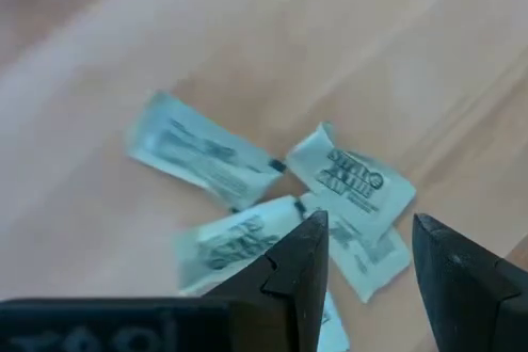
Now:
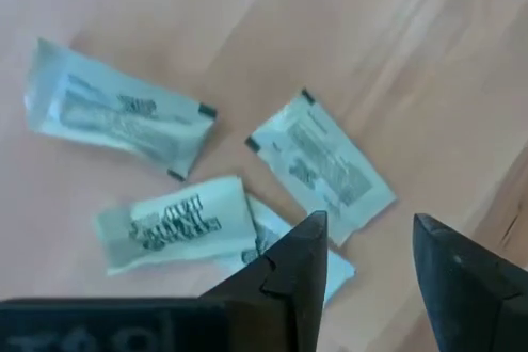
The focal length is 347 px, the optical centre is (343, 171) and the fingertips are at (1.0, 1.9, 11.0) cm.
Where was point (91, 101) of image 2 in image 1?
[185, 142]
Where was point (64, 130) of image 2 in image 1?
[153, 159]
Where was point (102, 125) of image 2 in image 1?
[187, 161]
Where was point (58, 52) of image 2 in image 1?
[167, 101]
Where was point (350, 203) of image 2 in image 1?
[376, 262]
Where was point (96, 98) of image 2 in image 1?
[190, 141]
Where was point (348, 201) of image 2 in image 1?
[375, 260]
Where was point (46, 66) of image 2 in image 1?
[153, 108]
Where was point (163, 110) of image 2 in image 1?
[241, 158]
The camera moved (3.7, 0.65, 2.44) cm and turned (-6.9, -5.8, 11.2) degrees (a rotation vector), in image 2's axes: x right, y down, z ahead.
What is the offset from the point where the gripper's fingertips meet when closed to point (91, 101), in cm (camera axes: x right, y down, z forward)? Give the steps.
Same point in image 1: (185, 142)
Lens distortion: small
Without the rotation = (185, 142) rotated by (6.9, 5.8, -11.2) degrees = (217, 129)
Parallax in x = 217 - 91 = 126 px
Pixels from centre = 217 - 343 = -126 px
Depth = (focal length * move right - pixels from centre * move ahead) / parallax = (347 * 3.7 - (-126) * 2.44) / 126 = (1283.9 - (-307.44)) / 126 = 1591.34 / 126 = 12.6 cm
Right of the camera: about -9.3 cm
Down from the camera: about -2.6 cm
Offset = (right, down, depth) - fingertips = (-9.3, -2.6, 12.6) - (1.0, 1.9, 11.0) = (-10.3, -4.5, 1.6) cm
Between the fingers? no
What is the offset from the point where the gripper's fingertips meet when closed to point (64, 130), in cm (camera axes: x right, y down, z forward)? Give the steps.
Same point in image 1: (153, 159)
Lens distortion: small
Without the rotation = (153, 159) rotated by (6.9, 5.8, -11.2) degrees = (193, 151)
Parallax in x = 193 - 64 = 129 px
Pixels from centre = 193 - 343 = -150 px
Depth = (focal length * move right - pixels from centre * move ahead) / parallax = (347 * 3.7 - (-150) * 2.44) / 129 = (1283.9 - (-366)) / 129 = 1649.9 / 129 = 12.8 cm
Right of the camera = (x - centre x) * depth / focal length = (64 - 343) * 12.8 / 347 = -10.3 cm
Down from the camera = (y - centre y) * depth / focal length = (130 - 171) * 12.8 / 347 = -1.5 cm
Offset = (right, down, depth) - fingertips = (-10.3, -1.5, 12.8) - (1.0, 1.9, 11.0) = (-11.3, -3.4, 1.8) cm
Between the fingers? no
